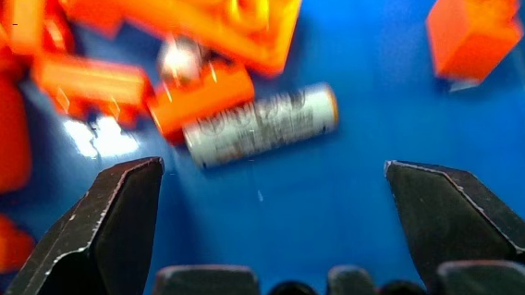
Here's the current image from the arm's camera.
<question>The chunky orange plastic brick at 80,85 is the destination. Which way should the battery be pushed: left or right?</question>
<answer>left</answer>
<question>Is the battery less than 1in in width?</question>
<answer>yep</answer>
